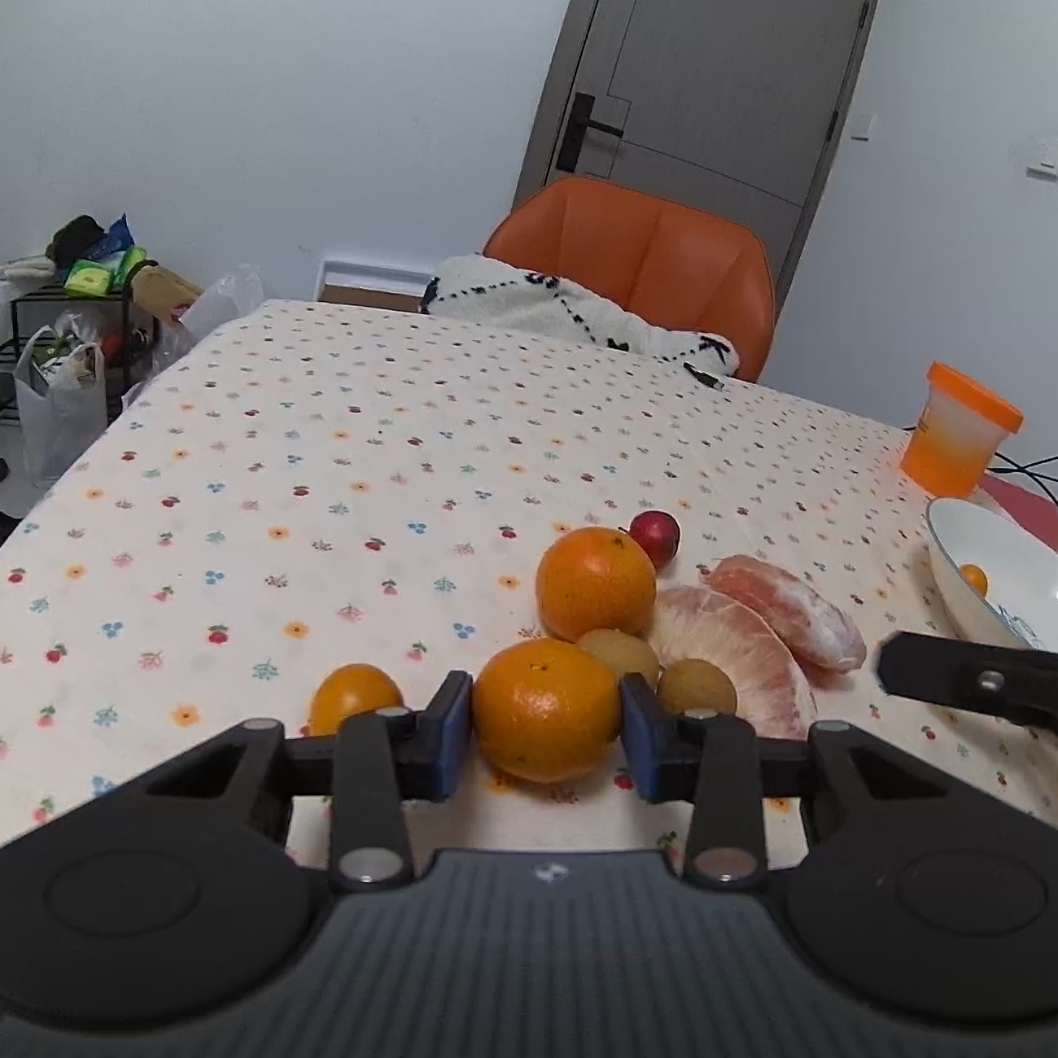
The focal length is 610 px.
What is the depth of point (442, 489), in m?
0.264
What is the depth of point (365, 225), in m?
1.423
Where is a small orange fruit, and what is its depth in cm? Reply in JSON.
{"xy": [548, 714], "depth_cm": 13.2}
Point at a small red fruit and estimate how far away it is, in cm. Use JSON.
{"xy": [657, 531], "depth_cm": 24.5}
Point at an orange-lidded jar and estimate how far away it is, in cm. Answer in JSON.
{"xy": [964, 424], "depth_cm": 42.3}
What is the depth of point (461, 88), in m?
1.237
